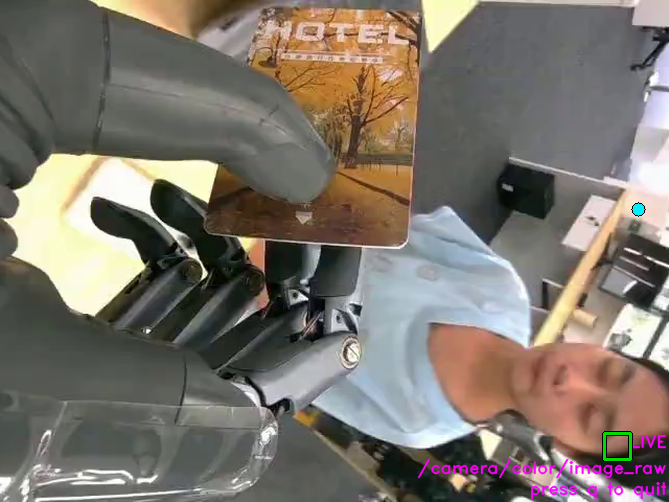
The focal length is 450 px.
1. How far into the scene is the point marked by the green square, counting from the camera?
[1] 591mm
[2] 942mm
1
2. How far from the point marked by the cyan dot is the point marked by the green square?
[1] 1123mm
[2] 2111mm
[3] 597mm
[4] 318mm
2
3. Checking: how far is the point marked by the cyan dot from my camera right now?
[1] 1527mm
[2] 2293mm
2
